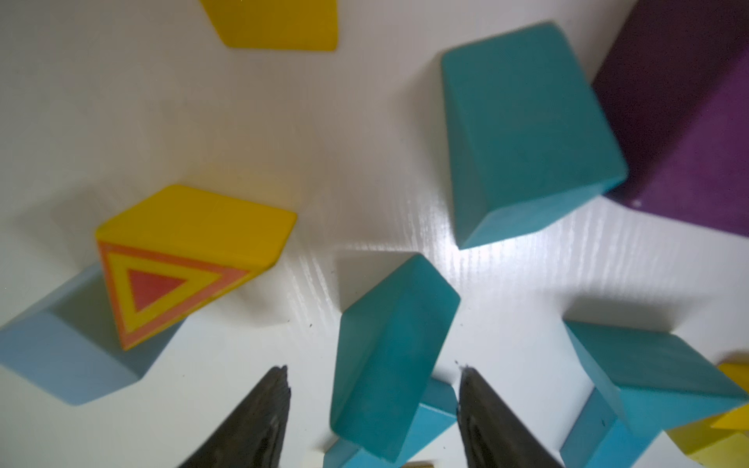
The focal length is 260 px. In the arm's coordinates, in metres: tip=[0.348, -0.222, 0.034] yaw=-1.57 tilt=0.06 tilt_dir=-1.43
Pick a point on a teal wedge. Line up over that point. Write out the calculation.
Teal wedge: pixel (389, 356)
Going straight down, the gripper lands at: (373, 381)
Gap right in the image ≈ 0.004 m
Gap up in the image ≈ 0.019 m
Image right, in the arm's axes = (cos(yaw), sin(yaw)) = (cos(-1.57), sin(-1.57)) = (0.001, -1.000)
Image up, in the arm's axes = (-sin(yaw), cos(yaw)) = (1.000, 0.001)
Move = gap right × image right + gap up × image up = 0.004 × (0.001, -1.000) + 0.019 × (1.000, 0.001) = (0.019, -0.004) m
Goal = tip + move = (0.348, -0.222) + (0.019, -0.004) = (0.367, -0.226) m
Length of the move = √(0.019² + (-0.004)²) = 0.019 m
Already lined up (within 0.02 m)? 0.019 < 0.02, so yes
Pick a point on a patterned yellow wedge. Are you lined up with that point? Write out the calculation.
Patterned yellow wedge: pixel (182, 267)
Going straight down, the gripper lands at: (373, 381)
Gap right in the image ≈ -0.045 m
Gap up in the image ≈ 0.055 m
Image right, in the arm's axes = (cos(yaw), sin(yaw)) = (cos(-1.57), sin(-1.57)) = (0.001, -1.000)
Image up, in the arm's axes = (-sin(yaw), cos(yaw)) = (1.000, 0.001)
Move = gap right × image right + gap up × image up = -0.045 × (0.001, -1.000) + 0.055 × (1.000, 0.001) = (0.055, 0.045) m
Goal = tip + move = (0.348, -0.222) + (0.055, 0.045) = (0.403, -0.177) m
Length of the move = √(0.055² + 0.045²) = 0.071 m
Lined up (within 0.02 m)? 0.071 ≥ 0.02, so no
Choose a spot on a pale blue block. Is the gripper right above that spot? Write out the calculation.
Pale blue block: pixel (68, 352)
Going straight down, the gripper lands at: (373, 381)
Gap right in the image ≈ -0.082 m
Gap up in the image ≈ 0.031 m
Image right, in the arm's axes = (cos(yaw), sin(yaw)) = (cos(-1.57), sin(-1.57)) = (0.001, -1.000)
Image up, in the arm's axes = (-sin(yaw), cos(yaw)) = (1.000, 0.001)
Move = gap right × image right + gap up × image up = -0.082 × (0.001, -1.000) + 0.031 × (1.000, 0.001) = (0.031, 0.082) m
Goal = tip + move = (0.348, -0.222) + (0.031, 0.082) = (0.379, -0.140) m
Length of the move = √(0.031² + 0.082²) = 0.088 m
Lined up (within 0.02 m)? 0.088 ≥ 0.02, so no
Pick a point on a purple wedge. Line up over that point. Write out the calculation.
Purple wedge: pixel (681, 133)
Going straight down, the gripper lands at: (373, 381)
Gap right in the image ≈ 0.059 m
Gap up in the image ≈ 0.082 m
Image right, in the arm's axes = (cos(yaw), sin(yaw)) = (cos(-1.57), sin(-1.57)) = (0.001, -1.000)
Image up, in the arm's axes = (-sin(yaw), cos(yaw)) = (1.000, 0.001)
Move = gap right × image right + gap up × image up = 0.059 × (0.001, -1.000) + 0.082 × (1.000, 0.001) = (0.082, -0.059) m
Goal = tip + move = (0.348, -0.222) + (0.082, -0.059) = (0.430, -0.281) m
Length of the move = √(0.082² + (-0.059)²) = 0.101 m
Already lined up (within 0.02 m)? 0.101 ≥ 0.02, so no
